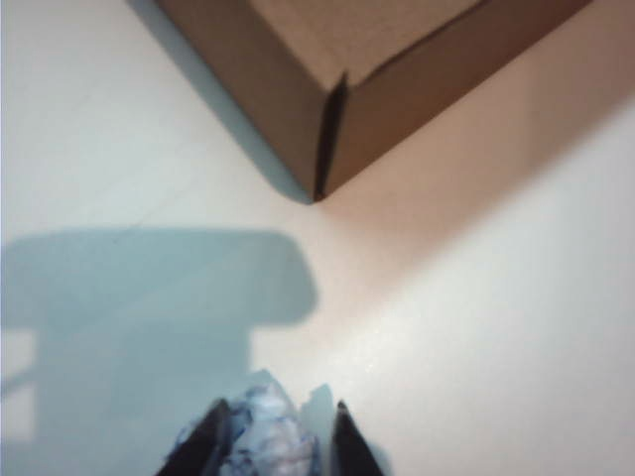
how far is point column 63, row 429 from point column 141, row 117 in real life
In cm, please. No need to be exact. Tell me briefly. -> Close to 8 cm.
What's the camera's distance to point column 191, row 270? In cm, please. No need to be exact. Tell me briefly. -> Roughly 12 cm.
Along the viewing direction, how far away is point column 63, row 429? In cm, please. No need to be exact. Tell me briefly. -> Roughly 11 cm from the viewpoint.
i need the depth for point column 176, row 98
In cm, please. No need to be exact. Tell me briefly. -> 13 cm or so.
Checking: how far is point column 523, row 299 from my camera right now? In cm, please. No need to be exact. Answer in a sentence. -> The camera is 13 cm from point column 523, row 299.
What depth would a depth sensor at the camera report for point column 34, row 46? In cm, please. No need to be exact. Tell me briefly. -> Around 13 cm.
